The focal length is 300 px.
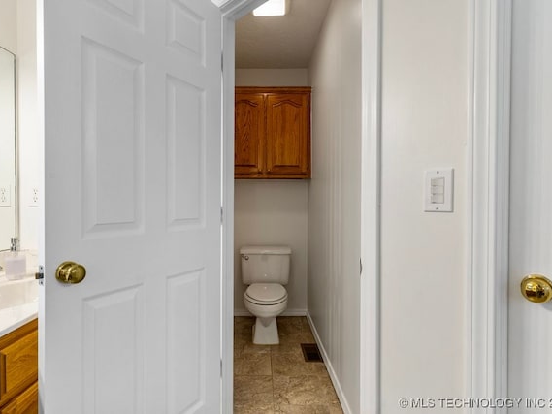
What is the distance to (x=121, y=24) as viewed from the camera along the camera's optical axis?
977 mm

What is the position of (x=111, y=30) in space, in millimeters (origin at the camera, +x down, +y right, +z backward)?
(-572, -536, -945)

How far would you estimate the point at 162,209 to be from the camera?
1.13m

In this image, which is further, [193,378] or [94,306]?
[193,378]

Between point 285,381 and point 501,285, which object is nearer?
point 501,285

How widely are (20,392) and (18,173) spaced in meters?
1.06

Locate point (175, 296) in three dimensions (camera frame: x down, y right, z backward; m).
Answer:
(0.36, -0.41, -1.20)

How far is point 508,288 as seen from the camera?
28.9 inches

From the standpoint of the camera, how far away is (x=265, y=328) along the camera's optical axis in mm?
2479

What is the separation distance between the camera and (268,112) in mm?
2927

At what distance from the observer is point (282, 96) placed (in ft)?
9.60

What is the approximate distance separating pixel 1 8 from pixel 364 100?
5.69 feet

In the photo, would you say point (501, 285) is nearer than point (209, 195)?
Yes

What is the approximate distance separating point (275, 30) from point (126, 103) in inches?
71.6

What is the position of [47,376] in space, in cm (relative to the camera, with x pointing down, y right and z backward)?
(47, -63, -80)

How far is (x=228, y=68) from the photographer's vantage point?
146 centimetres

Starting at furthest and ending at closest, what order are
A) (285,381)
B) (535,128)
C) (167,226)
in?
(285,381) → (167,226) → (535,128)

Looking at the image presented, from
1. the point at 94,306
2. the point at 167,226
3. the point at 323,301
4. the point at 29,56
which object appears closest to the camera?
the point at 94,306

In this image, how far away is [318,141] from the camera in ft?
8.54

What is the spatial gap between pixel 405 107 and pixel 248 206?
2345 millimetres

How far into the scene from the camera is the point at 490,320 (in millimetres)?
724

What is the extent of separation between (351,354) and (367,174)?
3.33 ft

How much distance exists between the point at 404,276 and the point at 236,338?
2.02m
